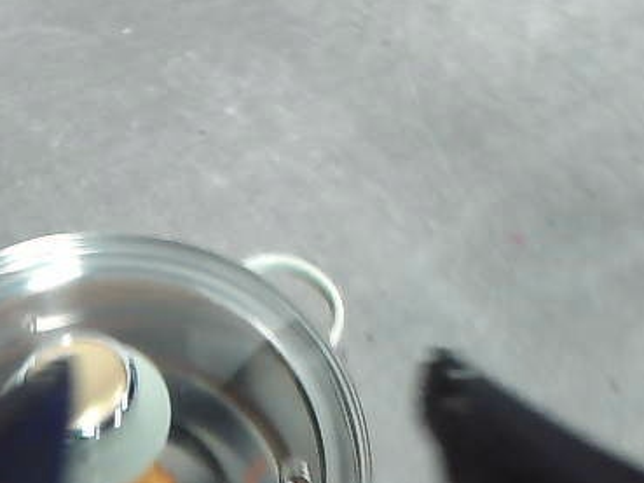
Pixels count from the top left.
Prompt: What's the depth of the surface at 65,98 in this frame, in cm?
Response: 67.8 cm

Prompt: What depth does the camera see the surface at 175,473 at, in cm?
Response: 43.9 cm

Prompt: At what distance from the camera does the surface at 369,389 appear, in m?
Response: 0.536 m

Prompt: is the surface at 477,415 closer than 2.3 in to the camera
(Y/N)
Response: N

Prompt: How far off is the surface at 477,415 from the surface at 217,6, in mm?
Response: 748 mm

